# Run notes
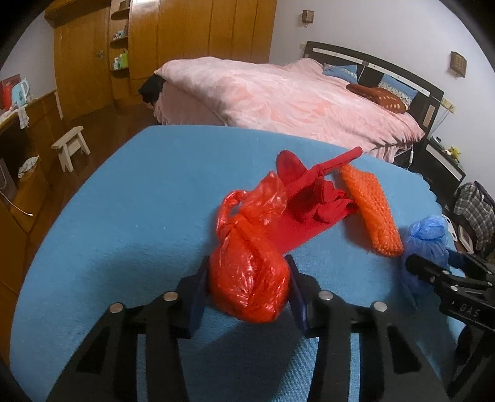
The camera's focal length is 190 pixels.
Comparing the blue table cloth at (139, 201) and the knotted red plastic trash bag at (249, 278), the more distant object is the blue table cloth.
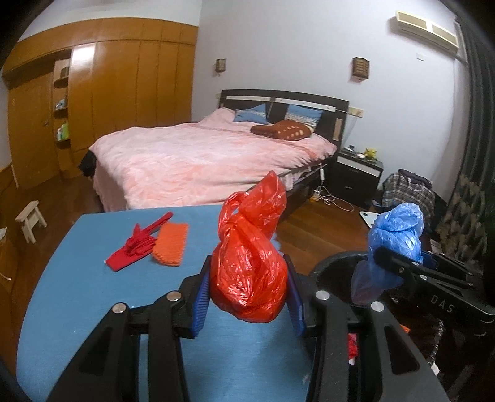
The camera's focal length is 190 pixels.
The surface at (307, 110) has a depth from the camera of 186.2 cm.
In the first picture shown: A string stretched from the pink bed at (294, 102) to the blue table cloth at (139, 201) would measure 44.2 cm.
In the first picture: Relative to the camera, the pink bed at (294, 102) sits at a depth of 42.8 cm.
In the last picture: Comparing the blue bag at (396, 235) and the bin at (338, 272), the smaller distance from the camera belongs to the blue bag.
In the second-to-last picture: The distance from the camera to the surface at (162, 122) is 113.7 cm.
